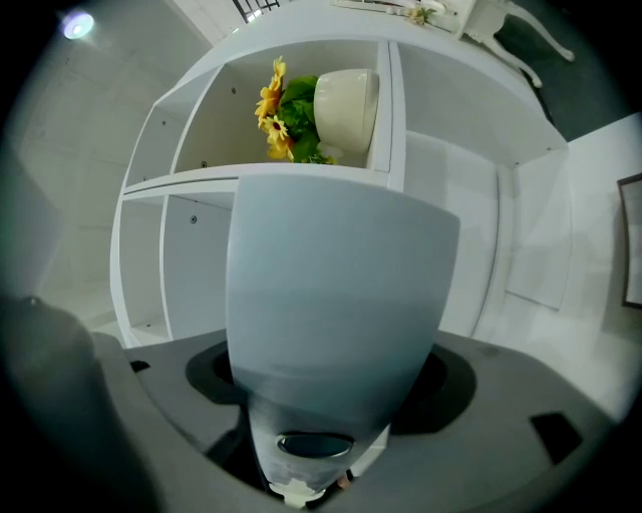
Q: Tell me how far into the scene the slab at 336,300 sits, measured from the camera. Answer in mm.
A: 43
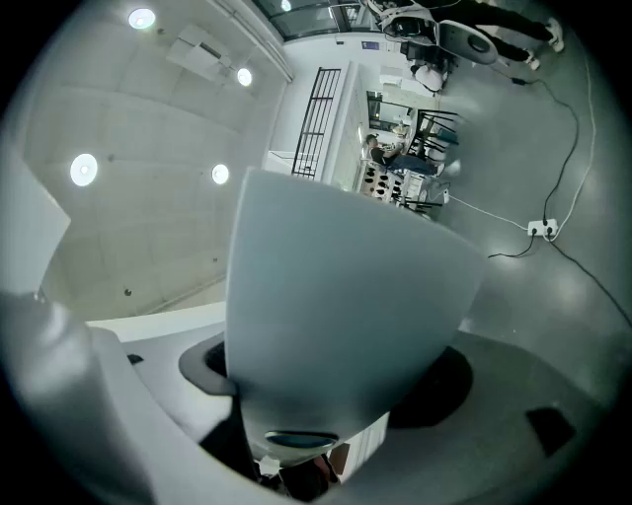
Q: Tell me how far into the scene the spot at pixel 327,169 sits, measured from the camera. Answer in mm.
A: 1760
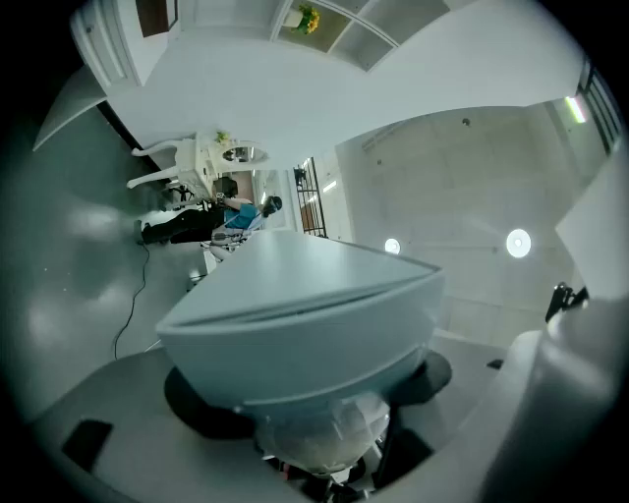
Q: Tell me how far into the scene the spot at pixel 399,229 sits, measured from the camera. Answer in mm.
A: 3216
